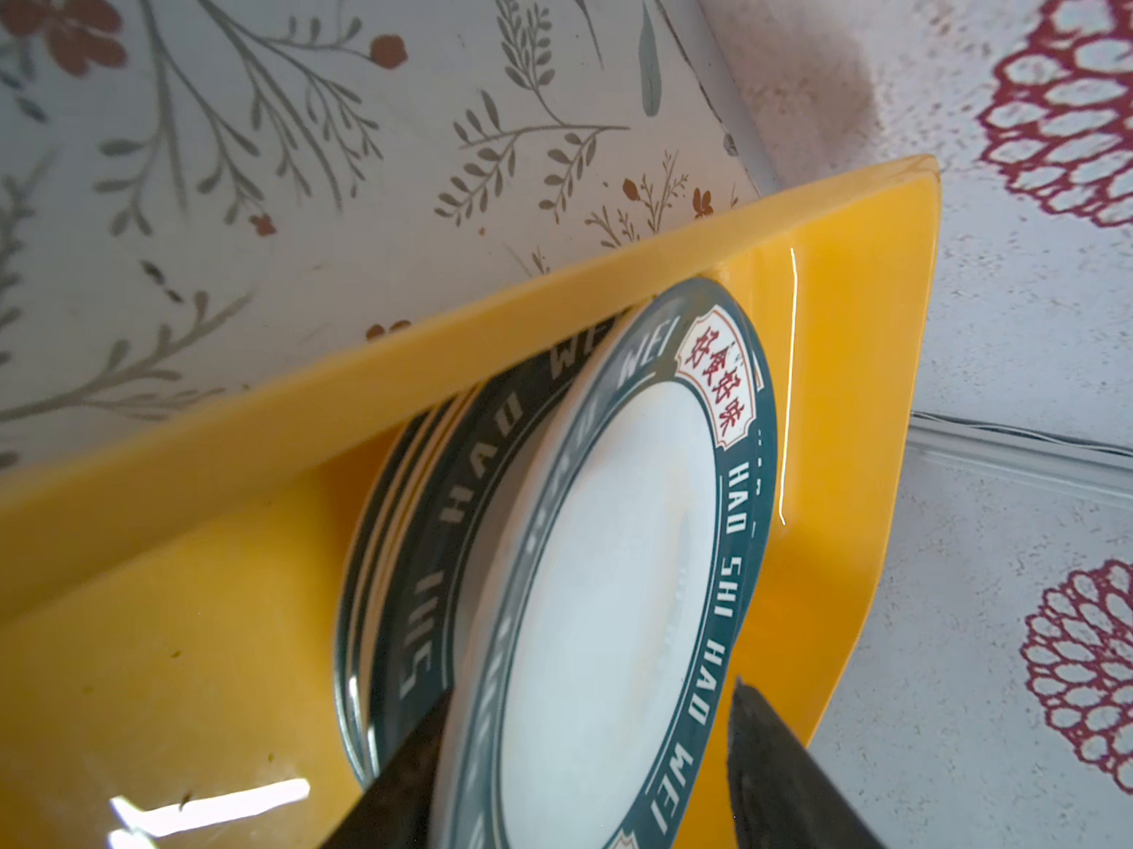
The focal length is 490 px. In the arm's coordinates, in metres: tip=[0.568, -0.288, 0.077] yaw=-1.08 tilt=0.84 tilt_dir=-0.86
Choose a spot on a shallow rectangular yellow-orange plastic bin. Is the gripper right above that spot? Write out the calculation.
Shallow rectangular yellow-orange plastic bin: pixel (133, 715)
Going straight down, the gripper lands at: (413, 574)
Error right in the picture ≈ -0.060 m
Error up in the picture ≈ -0.002 m
Picture right, in the arm's axes = (cos(yaw), sin(yaw)) = (cos(-1.08), sin(-1.08)) = (0.471, -0.882)
Picture up, in the arm's axes = (-sin(yaw), cos(yaw)) = (0.882, 0.471)
Move = error right × picture right + error up × picture up = -0.060 × (0.471, -0.882) + (-0.002) × (0.882, 0.471) = (-0.030, 0.052) m
New position = tip + move = (0.568, -0.288) + (-0.030, 0.052) = (0.538, -0.236) m
Distance to move = √((-0.030)² + 0.052²) = 0.060 m
Lined up (within 0.02 m)? 0.060 ≥ 0.02, so no
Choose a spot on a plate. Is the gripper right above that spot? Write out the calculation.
Plate: pixel (629, 554)
Going straight down, the gripper lands at: (413, 574)
Error right in the picture ≈ 0.054 m
Error up in the picture ≈ -0.004 m
Picture right, in the arm's axes = (cos(yaw), sin(yaw)) = (cos(-1.08), sin(-1.08)) = (0.471, -0.882)
Picture up, in the arm's axes = (-sin(yaw), cos(yaw)) = (0.882, 0.471)
Move = error right × picture right + error up × picture up = 0.054 × (0.471, -0.882) + (-0.004) × (0.882, 0.471) = (0.022, -0.050) m
New position = tip + move = (0.568, -0.288) + (0.022, -0.050) = (0.590, -0.338) m
Distance to move = √(0.022² + (-0.050)²) = 0.055 m
Lined up (within 0.02 m)? 0.055 ≥ 0.02, so no
